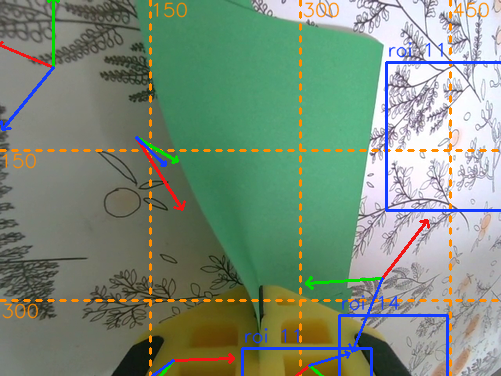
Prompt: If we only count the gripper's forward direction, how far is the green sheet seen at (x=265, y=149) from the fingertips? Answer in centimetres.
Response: 1.9 centimeters.

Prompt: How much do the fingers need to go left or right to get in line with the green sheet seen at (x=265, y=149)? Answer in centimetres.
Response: I'd say 0.2 centimeters right.

